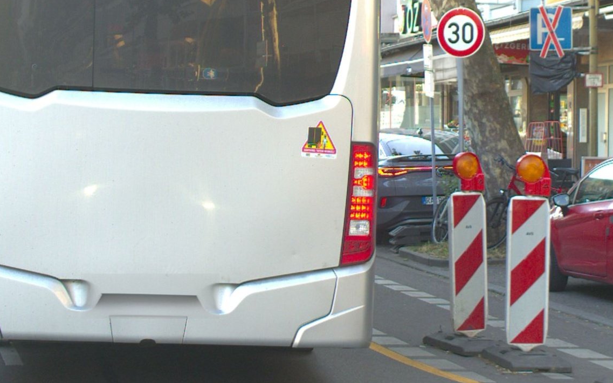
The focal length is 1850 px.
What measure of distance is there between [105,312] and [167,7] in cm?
163

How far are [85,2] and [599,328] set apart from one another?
7528 millimetres

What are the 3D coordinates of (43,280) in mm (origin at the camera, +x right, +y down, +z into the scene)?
(-1383, 463, 9734)

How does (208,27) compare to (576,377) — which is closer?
(208,27)

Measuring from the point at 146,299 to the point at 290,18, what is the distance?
5.45ft

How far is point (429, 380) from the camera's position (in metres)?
12.1

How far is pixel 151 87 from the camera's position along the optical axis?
31.9 ft

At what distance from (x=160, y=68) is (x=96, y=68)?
1.11 ft

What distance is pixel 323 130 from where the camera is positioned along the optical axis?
9.84m

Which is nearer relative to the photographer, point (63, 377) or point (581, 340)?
point (63, 377)

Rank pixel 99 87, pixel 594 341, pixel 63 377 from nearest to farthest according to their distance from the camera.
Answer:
pixel 99 87 → pixel 63 377 → pixel 594 341

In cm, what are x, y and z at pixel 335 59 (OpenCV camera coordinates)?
(16, -70, 986)

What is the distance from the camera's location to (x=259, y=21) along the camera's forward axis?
980 centimetres

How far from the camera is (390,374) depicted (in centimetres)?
1238

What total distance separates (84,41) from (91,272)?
3.96ft

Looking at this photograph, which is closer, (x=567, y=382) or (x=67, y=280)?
(x=67, y=280)

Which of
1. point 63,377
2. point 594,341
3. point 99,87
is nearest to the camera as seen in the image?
point 99,87

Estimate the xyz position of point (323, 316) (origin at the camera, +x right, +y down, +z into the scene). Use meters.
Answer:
(0.09, 0.67, 9.90)

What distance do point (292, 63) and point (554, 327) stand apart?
6.37 metres

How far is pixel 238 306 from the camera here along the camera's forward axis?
388 inches

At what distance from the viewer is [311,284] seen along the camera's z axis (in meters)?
9.89

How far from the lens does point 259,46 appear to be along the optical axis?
386 inches

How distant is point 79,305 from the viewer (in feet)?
32.2
